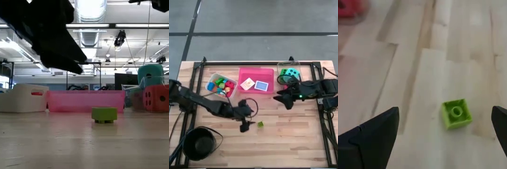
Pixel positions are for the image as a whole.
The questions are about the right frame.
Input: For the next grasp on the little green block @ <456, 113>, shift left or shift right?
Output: right
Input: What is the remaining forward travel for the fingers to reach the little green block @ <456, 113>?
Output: ~7.8 centimeters
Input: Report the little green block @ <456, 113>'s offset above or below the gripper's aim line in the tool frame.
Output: down 4.6 centimeters
